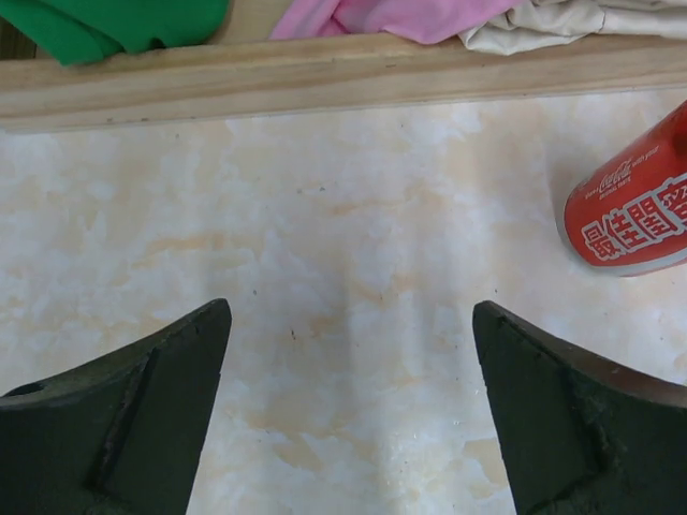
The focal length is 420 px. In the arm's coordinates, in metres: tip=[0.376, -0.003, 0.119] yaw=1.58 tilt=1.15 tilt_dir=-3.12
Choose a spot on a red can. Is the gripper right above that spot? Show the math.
Red can: at (633, 205)
Spot straight below the gripper: (360, 337)
Offset right in the image ≈ 0.132 m
Offset up in the image ≈ 0.054 m
Image right, in the arm's axes = (cos(yaw), sin(yaw)) = (cos(1.58), sin(1.58)) = (-0.009, 1.000)
Image up, in the arm's axes = (-sin(yaw), cos(yaw)) = (-1.000, -0.009)
Move = offset right × image right + offset up × image up = 0.132 × (-0.009, 1.000) + 0.054 × (-1.000, -0.009) = (-0.055, 0.132) m
Target = tip + move = (0.376, -0.003) + (-0.055, 0.132) = (0.321, 0.129) m
Length of the move = √((-0.055)² + 0.132²) = 0.143 m
Lined up (within 0.02 m)? 0.143 ≥ 0.02, so no
